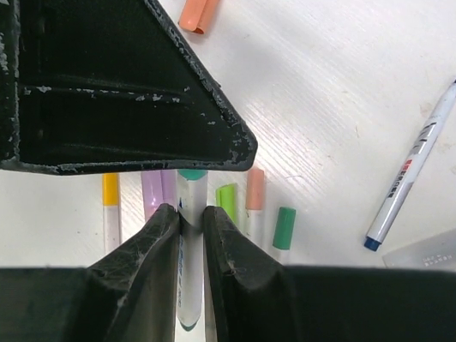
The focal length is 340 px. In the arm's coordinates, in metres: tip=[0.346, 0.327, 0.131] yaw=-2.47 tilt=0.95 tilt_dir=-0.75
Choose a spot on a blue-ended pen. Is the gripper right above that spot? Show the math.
Blue-ended pen: pixel (423, 145)
Going straight down, the gripper lands at: (191, 212)
Error right in the image ≈ 0.139 m
Error up in the image ≈ 0.042 m
Image right, in the arm's axes = (cos(yaw), sin(yaw)) = (cos(-2.47), sin(-2.47)) = (-0.783, -0.622)
Image up, in the arm's axes = (-sin(yaw), cos(yaw)) = (0.622, -0.783)
Move = error right * image right + error up * image up = 0.139 * (-0.783, -0.622) + 0.042 * (0.622, -0.783) = (-0.083, -0.119) m
Goal = tip + move = (0.346, 0.327) + (-0.083, -0.119) = (0.263, 0.208) m
Distance to move = sqrt((-0.083)^2 + (-0.119)^2) = 0.145 m
Lined up (within 0.02 m)? 0.145 >= 0.02, so no
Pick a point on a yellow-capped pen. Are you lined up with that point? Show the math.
Yellow-capped pen: pixel (111, 183)
Going straight down, the gripper lands at: (191, 212)
Error right in the image ≈ -0.094 m
Error up in the image ≈ 0.015 m
Image right, in the arm's axes = (cos(yaw), sin(yaw)) = (cos(-2.47), sin(-2.47)) = (-0.783, -0.622)
Image up, in the arm's axes = (-sin(yaw), cos(yaw)) = (0.622, -0.783)
Move = error right * image right + error up * image up = -0.094 * (-0.783, -0.622) + 0.015 * (0.622, -0.783) = (0.083, 0.047) m
Goal = tip + move = (0.346, 0.327) + (0.083, 0.047) = (0.429, 0.374) m
Distance to move = sqrt(0.083^2 + 0.047^2) = 0.095 m
Lined up (within 0.02 m)? 0.095 >= 0.02, so no
